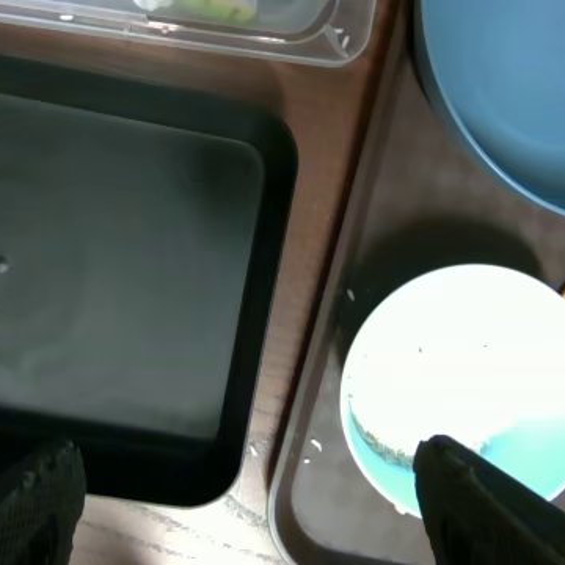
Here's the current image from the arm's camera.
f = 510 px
Sideways move to line up with the brown tray seen at <435, 217>, please. (in inches) Digits only. Positive means right.
4.1
Forward distance along the tool axis, fingertips to the brown tray seen at <435, 217> (inches)? Digits only.
7.6
Along the gripper's forward direction, how far do the fingertips have left to the black tray seen at <13, 225> (inches)? Digits only.
6.9
You're trying to reach the black tray seen at <13, 225>. Move left or right?
left
